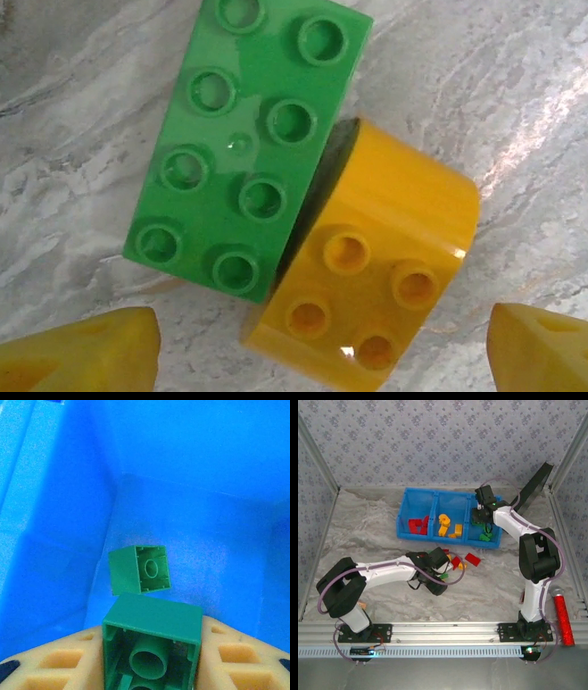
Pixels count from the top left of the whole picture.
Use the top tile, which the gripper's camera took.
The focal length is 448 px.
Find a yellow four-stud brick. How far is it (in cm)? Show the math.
Location: (366, 283)
Edges: (311, 377), (419, 152)
Apparent size = √((419 − 311)² + (377 − 152)²) = 250 px
Real size ≈ 5.7 cm
Depth = focal length × real size ÷ apparent size = 448 × 5.7 ÷ 250 = 10.2 cm
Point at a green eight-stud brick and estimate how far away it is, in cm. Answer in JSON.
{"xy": [248, 128], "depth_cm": 8.7}
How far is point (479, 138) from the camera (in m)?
0.107
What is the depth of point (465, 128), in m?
0.107
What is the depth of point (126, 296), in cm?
11.5
